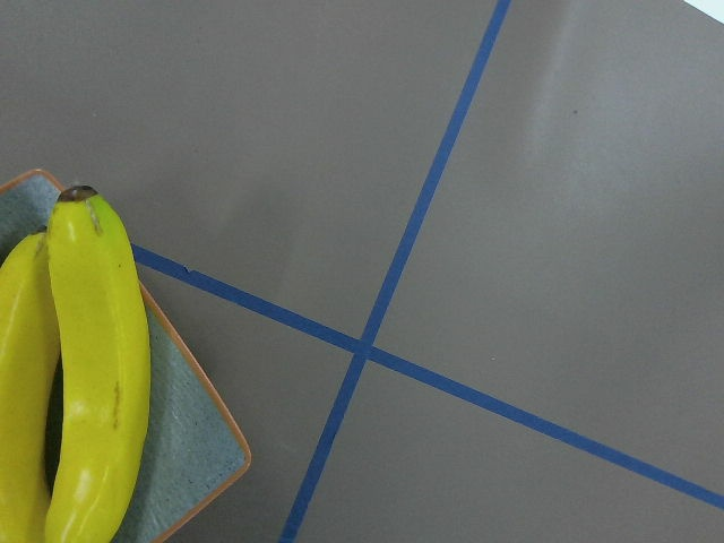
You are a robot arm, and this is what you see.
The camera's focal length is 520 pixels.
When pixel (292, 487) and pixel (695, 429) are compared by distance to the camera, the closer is pixel (292, 487).
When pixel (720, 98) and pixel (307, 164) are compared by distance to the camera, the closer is pixel (307, 164).
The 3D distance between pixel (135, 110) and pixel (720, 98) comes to forty-nine centimetres.
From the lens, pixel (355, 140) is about forty centimetres away.
